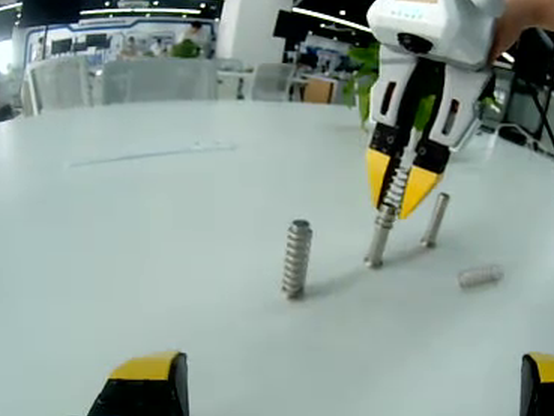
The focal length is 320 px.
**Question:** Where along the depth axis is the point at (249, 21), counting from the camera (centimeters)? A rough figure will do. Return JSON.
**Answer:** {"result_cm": 432}

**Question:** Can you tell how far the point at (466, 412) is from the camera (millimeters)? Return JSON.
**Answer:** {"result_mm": 127}

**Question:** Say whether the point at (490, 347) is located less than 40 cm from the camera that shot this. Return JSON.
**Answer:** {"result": true}

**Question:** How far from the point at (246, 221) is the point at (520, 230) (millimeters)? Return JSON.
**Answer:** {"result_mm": 377}

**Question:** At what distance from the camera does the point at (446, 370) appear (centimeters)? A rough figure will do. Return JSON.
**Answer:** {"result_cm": 16}

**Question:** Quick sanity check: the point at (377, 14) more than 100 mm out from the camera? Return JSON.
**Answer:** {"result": true}

